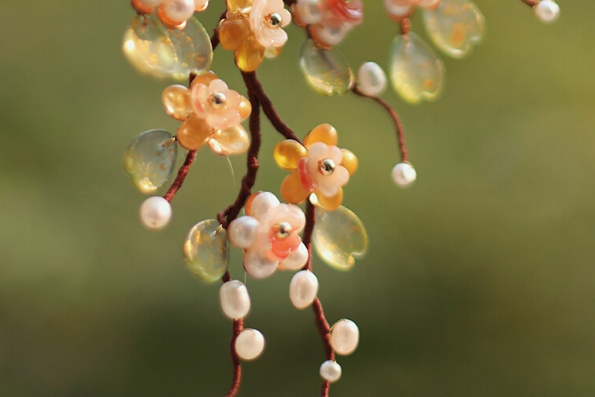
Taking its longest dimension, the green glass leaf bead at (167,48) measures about 1.6cm.
